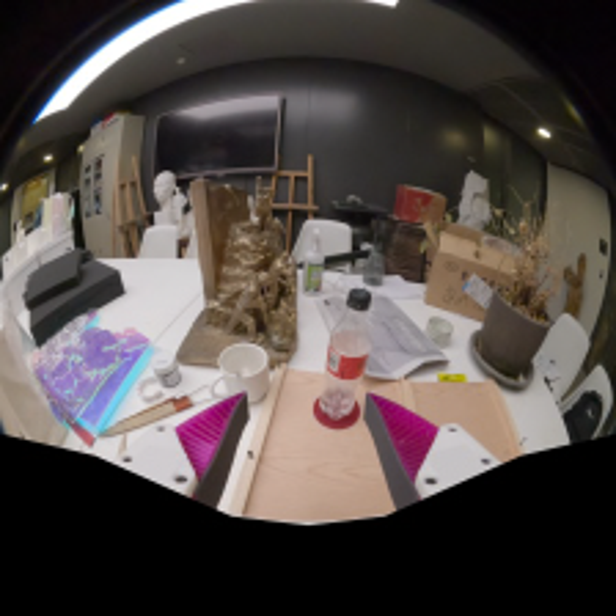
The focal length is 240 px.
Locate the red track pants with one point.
red track pants not found
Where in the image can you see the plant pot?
x=510, y=336
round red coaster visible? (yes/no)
yes
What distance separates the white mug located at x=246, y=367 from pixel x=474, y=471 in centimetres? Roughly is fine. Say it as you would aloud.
forty-six centimetres
